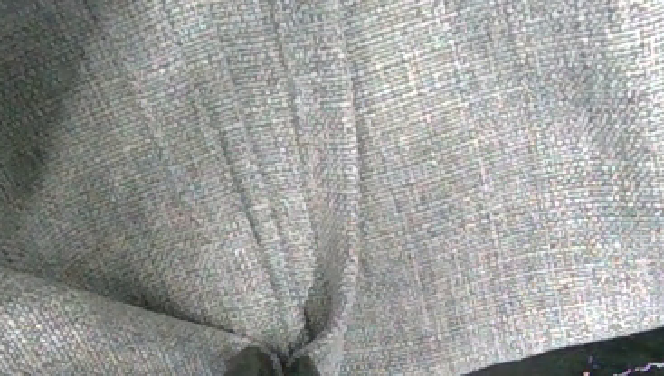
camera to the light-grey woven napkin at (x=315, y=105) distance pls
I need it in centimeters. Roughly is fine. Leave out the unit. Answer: 13
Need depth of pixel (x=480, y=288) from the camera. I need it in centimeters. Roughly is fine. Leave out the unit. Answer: 15
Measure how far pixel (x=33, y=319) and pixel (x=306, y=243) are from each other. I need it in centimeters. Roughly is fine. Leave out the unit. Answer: 5
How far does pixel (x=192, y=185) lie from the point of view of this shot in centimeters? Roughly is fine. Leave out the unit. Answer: 14
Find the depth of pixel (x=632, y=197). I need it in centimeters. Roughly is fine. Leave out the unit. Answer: 14
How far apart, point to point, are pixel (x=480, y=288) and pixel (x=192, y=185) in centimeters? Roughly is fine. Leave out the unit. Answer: 6
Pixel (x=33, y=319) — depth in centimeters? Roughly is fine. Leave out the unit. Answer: 14
